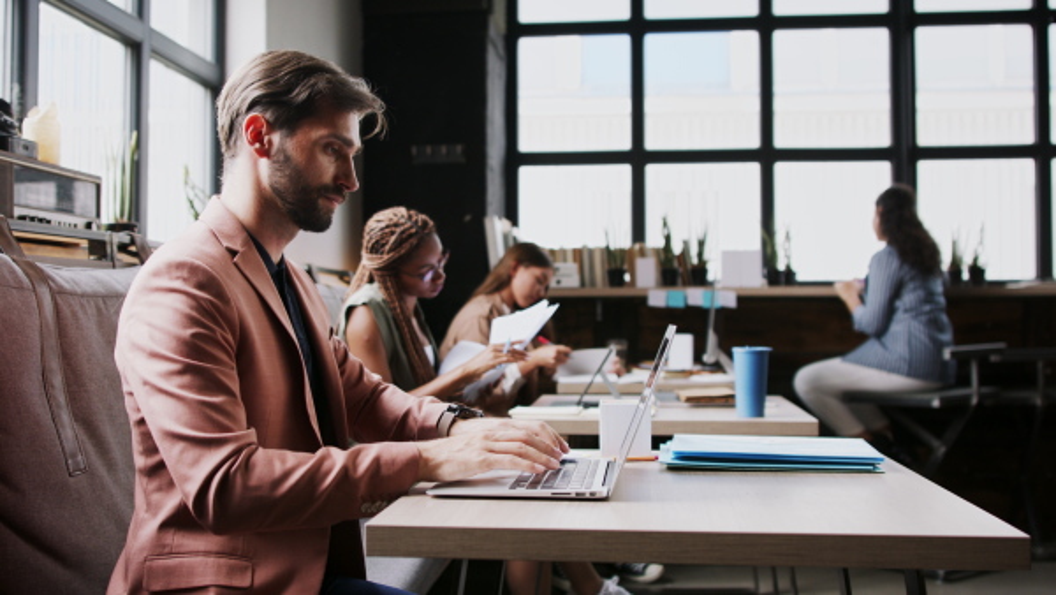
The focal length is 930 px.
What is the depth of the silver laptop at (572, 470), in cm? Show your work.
Edges: (427, 493), (675, 325)
True size ≈ 39.4 cm
Size in the image = sqrt((675 - 427)^2 + (493 - 325)^2) = 300 px
Depth = focal length * true size / size in the image = 930 * 39.4 / 300 = 122.1 cm
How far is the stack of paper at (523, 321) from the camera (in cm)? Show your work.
Edges: (489, 333), (558, 307)
True size ≈ 18.1 cm
Size in the image = sqrt((558 - 489)^2 + (333 - 307)^2) = 74 px
Depth = focal length * true size / size in the image = 930 * 18.1 / 74 = 227.5 cm
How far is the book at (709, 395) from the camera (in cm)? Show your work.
Edges: (677, 396), (734, 396)
True size ≈ 14.7 cm
Size in the image = 734 - 677 = 57 px
Depth = focal length * true size / size in the image = 930 * 14.7 / 57 = 239.8 cm
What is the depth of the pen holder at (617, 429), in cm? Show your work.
Edges: (628, 398), (628, 458)
True size ≈ 9.6 cm
Size in the image = 458 - 398 = 60 px
Depth = focal length * true size / size in the image = 930 * 9.6 / 60 = 148.8 cm
